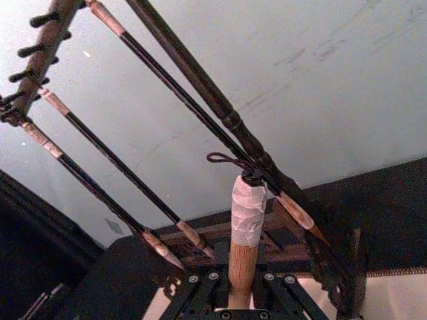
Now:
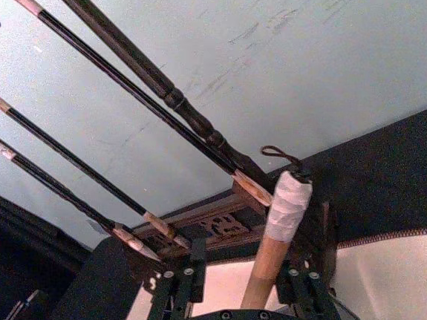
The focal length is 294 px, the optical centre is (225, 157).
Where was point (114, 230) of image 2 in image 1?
[143, 234]
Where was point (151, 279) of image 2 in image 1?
[172, 285]
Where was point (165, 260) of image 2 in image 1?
[188, 268]
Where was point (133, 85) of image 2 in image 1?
[195, 104]
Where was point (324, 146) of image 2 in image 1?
[355, 172]
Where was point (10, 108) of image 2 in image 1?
[69, 112]
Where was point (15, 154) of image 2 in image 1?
[61, 153]
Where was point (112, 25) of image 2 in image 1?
[185, 49]
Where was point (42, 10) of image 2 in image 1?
[125, 31]
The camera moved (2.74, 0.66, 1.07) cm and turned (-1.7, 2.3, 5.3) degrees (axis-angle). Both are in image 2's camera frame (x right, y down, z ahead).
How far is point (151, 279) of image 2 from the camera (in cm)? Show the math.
Match in image 1: (172, 285)
Lens distortion: small
Without the rotation = (172, 285) rotated by (1.7, -2.3, -5.3) degrees = (172, 280)
Disparity in x = 172 - 151 = 21 px
Pixels from centre = 172 - 225 = -53 px
Depth = (focal length * move right - pixels from centre * move ahead) / disparity = (294 * 2.74 - (-53) * 1.07) / 21 = (805.56 - (-56.71)) / 21 = 862.27 / 21 = 41.1 cm
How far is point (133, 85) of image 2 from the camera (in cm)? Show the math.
Match in image 1: (195, 104)
Lens distortion: small
Without the rotation = (195, 104) rotated by (1.7, -2.3, -5.3) degrees = (178, 98)
Disparity in x = 178 - 133 = 45 px
Pixels from centre = 178 - 225 = -47 px
Depth = (focal length * move right - pixels from centre * move ahead) / disparity = (294 * 2.74 - (-47) * 1.07) / 45 = (805.56 - (-50.29)) / 45 = 855.85 / 45 = 19.0 cm
